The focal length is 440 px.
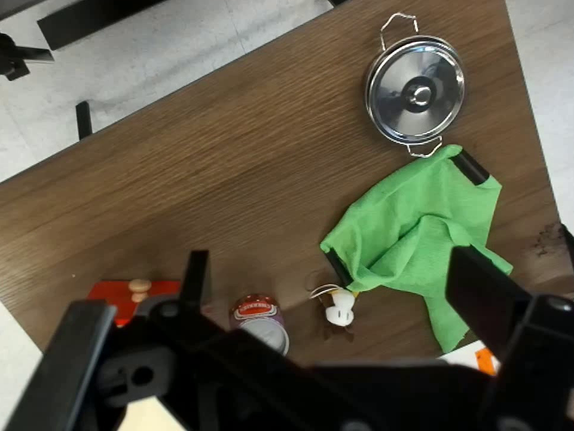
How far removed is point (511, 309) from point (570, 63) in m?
1.361

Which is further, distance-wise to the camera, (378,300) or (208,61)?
(208,61)

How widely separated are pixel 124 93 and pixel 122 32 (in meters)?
0.141

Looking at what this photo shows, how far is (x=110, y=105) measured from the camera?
1081 millimetres

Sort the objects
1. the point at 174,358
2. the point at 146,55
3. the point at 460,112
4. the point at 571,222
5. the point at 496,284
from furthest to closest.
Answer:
the point at 571,222 > the point at 146,55 > the point at 460,112 > the point at 496,284 > the point at 174,358

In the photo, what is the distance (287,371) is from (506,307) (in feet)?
0.237

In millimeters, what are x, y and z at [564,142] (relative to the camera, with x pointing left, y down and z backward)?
(-780, -207, -1298)

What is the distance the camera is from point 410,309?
22.19 inches

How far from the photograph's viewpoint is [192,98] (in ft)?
1.491

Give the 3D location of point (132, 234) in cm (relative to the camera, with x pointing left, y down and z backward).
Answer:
(17.8, 2.2, -49.2)

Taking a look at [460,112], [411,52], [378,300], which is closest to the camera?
[411,52]

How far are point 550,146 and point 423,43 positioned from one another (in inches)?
41.65

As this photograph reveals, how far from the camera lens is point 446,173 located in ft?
1.668

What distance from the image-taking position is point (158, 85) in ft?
3.554

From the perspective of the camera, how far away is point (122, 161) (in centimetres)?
46.5

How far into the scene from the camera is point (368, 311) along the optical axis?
1.834 ft

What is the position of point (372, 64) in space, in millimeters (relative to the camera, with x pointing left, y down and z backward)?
(-86, -154, -456)

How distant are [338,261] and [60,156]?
33.1cm

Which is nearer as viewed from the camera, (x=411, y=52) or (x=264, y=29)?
(x=411, y=52)

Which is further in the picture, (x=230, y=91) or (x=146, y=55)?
(x=146, y=55)

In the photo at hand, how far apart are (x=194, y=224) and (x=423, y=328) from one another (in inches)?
12.59

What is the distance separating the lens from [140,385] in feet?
0.329

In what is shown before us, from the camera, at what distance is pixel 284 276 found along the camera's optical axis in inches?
20.98
